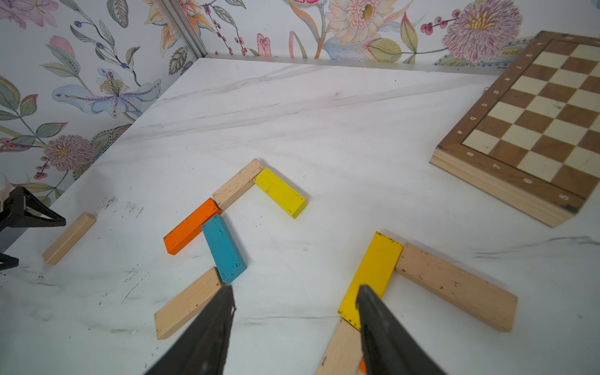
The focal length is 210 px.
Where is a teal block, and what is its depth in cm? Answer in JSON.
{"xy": [230, 262], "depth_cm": 26.5}
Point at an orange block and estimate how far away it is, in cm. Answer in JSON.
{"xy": [188, 229], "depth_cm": 31.1}
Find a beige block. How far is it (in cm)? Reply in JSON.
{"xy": [190, 301], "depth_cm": 25.4}
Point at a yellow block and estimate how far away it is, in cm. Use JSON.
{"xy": [378, 264], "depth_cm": 21.9}
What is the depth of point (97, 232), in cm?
38.5
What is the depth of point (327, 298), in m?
0.230
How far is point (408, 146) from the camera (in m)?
0.296
